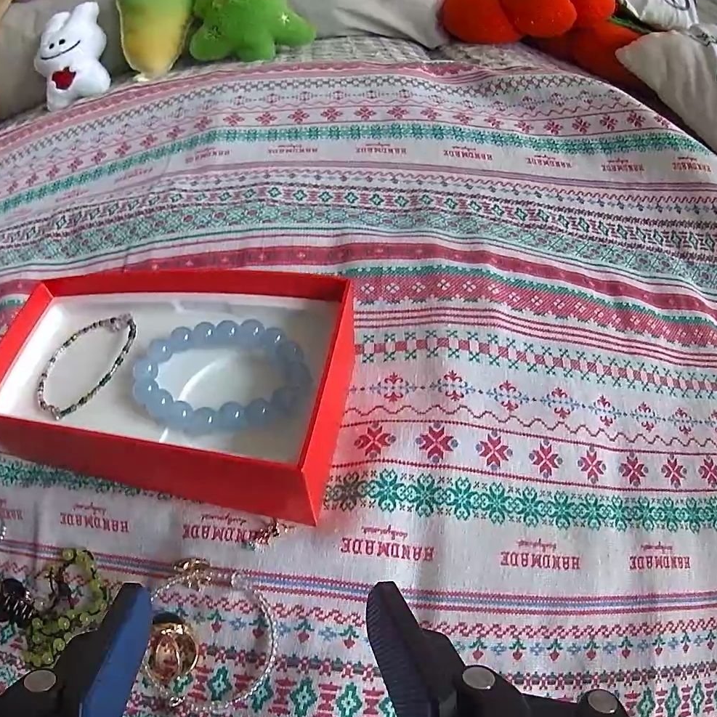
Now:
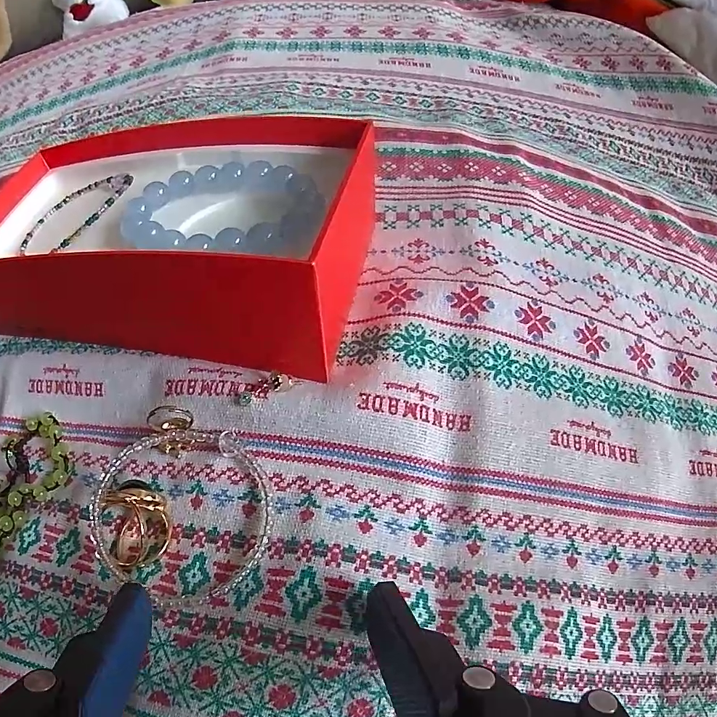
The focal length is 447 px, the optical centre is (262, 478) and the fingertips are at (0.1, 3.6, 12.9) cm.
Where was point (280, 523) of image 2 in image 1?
[283, 643]
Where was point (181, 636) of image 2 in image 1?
out of view
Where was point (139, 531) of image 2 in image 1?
[171, 647]
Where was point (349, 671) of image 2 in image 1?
out of view
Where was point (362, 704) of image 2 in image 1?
out of view
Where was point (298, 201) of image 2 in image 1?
[288, 374]
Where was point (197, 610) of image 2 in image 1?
[223, 712]
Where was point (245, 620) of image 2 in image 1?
out of view
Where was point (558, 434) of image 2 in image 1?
[507, 555]
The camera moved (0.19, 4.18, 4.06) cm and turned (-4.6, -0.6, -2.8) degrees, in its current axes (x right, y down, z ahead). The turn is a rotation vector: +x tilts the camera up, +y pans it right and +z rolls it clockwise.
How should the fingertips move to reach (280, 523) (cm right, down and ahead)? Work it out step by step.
Match in image 1: (283, 643)
Lens distortion: too large to triangulate
Depth by eye ≈ 14.8 cm
Right of the camera = (x − centre x) × depth / focal length = (280 − 262) × 14.8 / 447 = 0.6 cm
Down from the camera = (y − centre y) × depth / focal length = (523 − 478) × 14.8 / 447 = 1.5 cm
Offset = (right, down, depth) − fingertips = (0.6, 1.5, 14.8) − (0.1, 3.6, 12.9) = (0.5, -2.1, 1.9) cm
Between the fingers? no
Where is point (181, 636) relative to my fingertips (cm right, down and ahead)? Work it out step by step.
Match in image 1: out of view, so can't triangulate
Depth by eye ≈ 13.4 cm
Right of the camera ≈ -2.6 cm
Down from the camera ≈ 5.0 cm
Offset = (right, down, depth) − fingertips = (-2.6, 5.0, 13.4) − (0.1, 3.6, 12.9) = (-2.7, 1.4, 0.5) cm
Between the fingers? maybe
